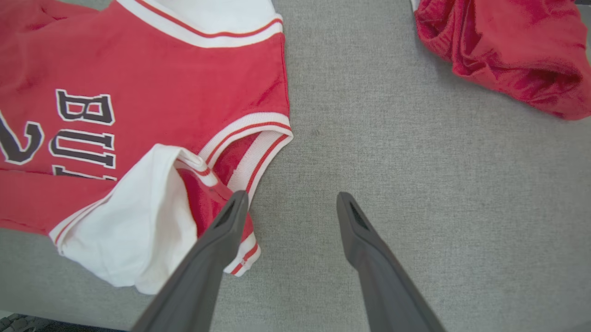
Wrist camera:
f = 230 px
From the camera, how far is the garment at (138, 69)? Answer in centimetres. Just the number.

18.7

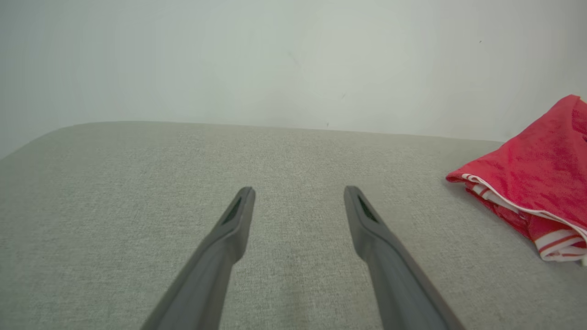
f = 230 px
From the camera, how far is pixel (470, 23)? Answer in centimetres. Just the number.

60.8

